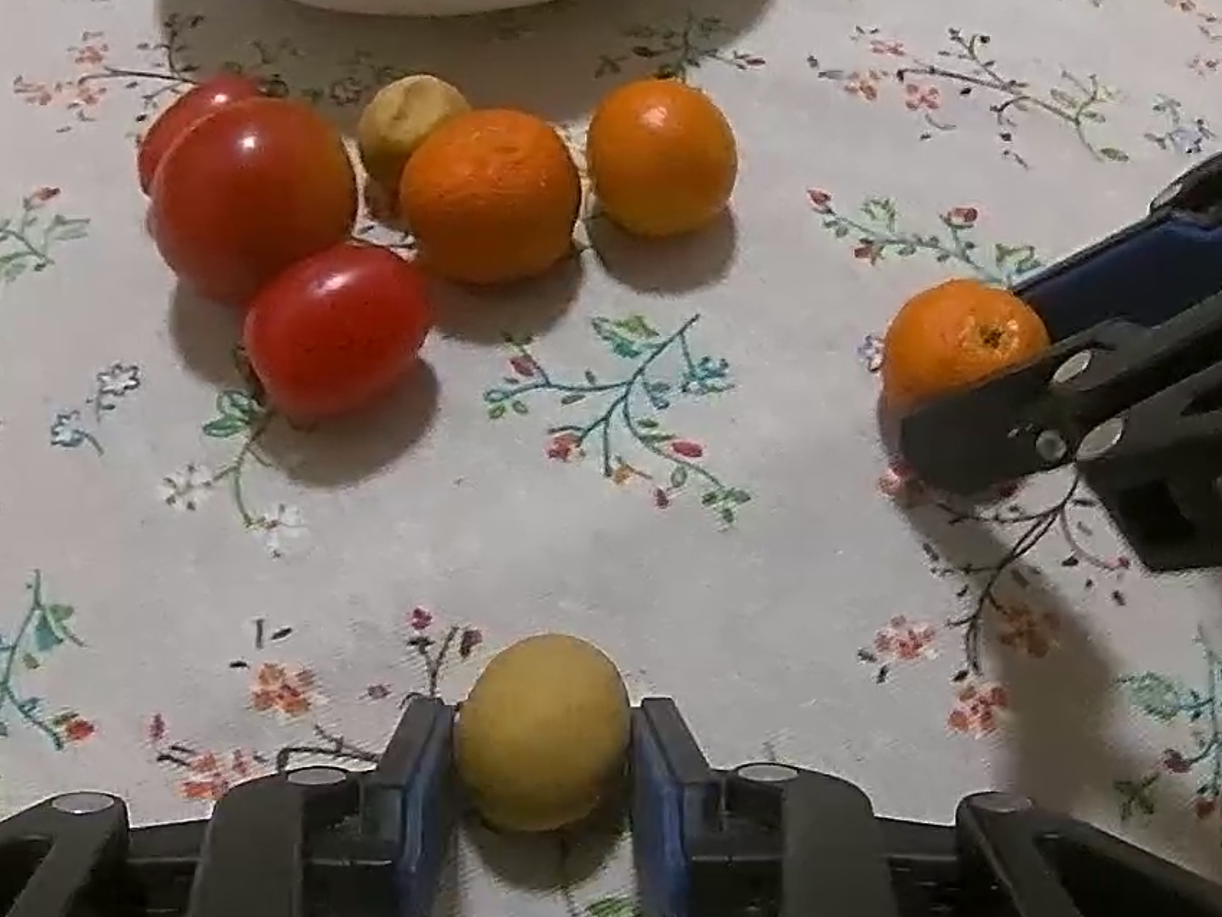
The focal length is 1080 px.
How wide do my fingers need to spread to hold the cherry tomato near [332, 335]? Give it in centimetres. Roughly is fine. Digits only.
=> 3
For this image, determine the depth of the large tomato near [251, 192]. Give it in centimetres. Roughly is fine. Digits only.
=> 19
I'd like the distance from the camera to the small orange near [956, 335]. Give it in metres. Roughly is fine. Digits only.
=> 0.18
